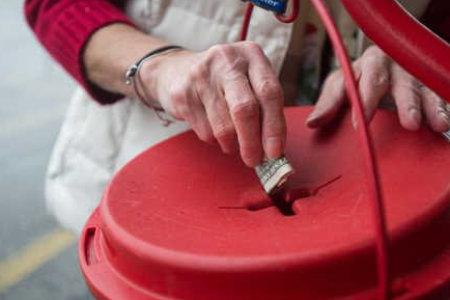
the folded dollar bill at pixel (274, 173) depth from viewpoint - 59.9 cm.
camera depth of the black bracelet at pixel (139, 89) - 68.8 cm.
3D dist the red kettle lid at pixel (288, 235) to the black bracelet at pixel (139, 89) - 20.6 cm.
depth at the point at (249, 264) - 52.2 cm.
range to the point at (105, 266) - 58.1 cm.
